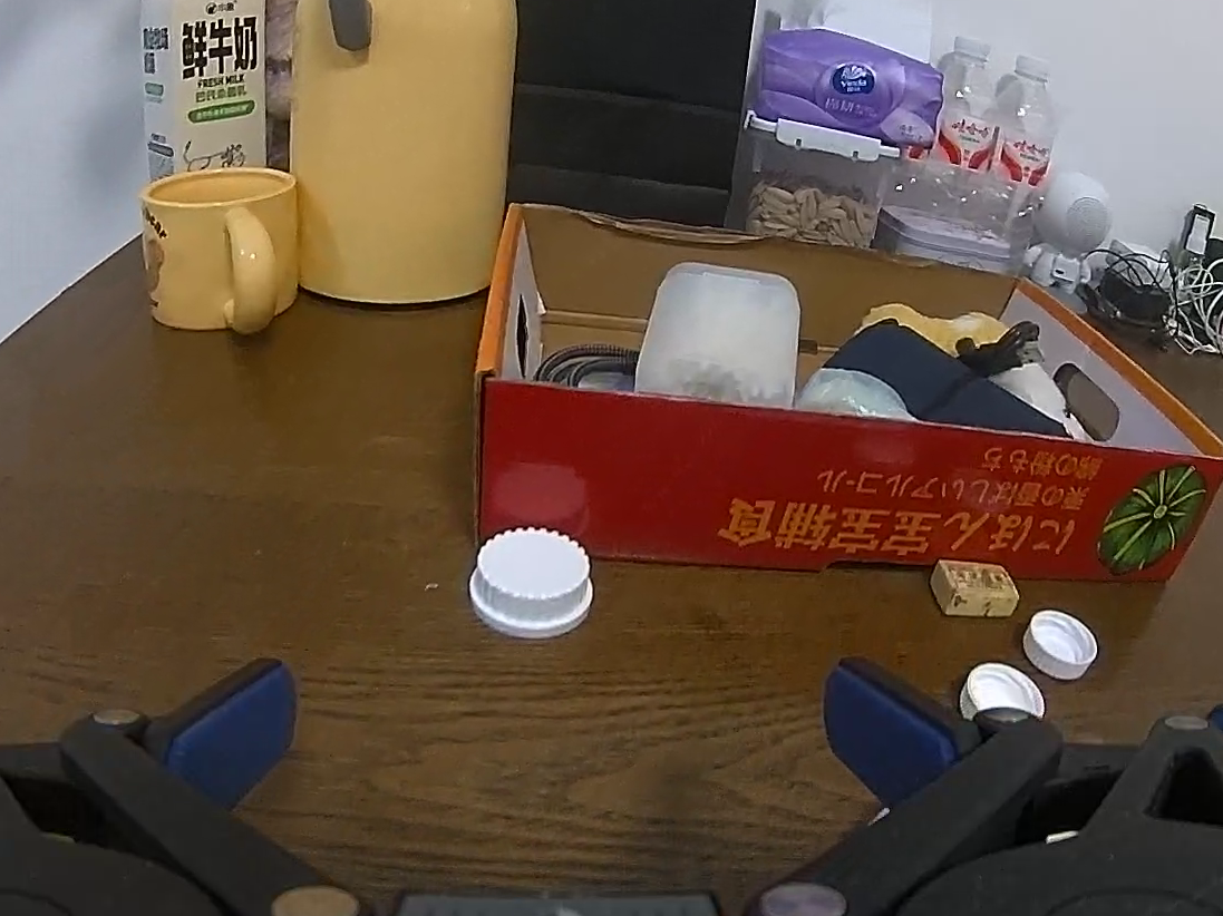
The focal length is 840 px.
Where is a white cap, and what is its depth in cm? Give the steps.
Pixel: (533, 578)
Edges: (469, 583), (591, 583)
Size in the image = 591 − 469 = 122 px
Physical size ≈ 3.9 cm
Depth = focal length × physical size ÷ size in the image = 840 × 3.9 ÷ 122 = 26.9 cm
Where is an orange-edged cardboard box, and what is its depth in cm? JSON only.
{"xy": [644, 477], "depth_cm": 28.0}
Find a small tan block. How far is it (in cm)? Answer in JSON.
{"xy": [967, 588], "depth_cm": 28.8}
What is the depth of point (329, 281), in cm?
48.7
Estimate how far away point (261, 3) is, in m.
0.490
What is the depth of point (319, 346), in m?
0.442
